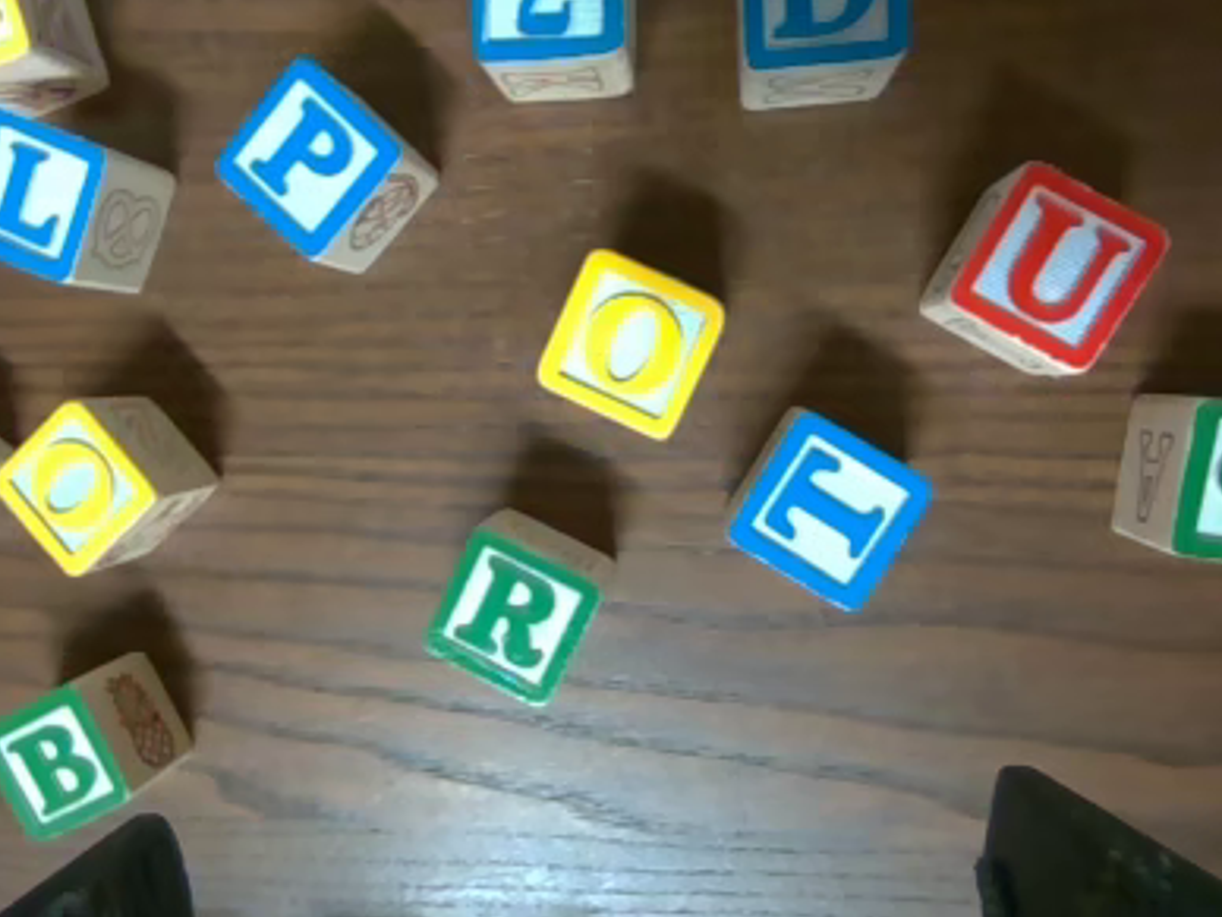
true width of the yellow-faced cube at (640, 322) ... 3 centimetres
depth to the yellow-faced cube at (640, 322) ... 20 centimetres
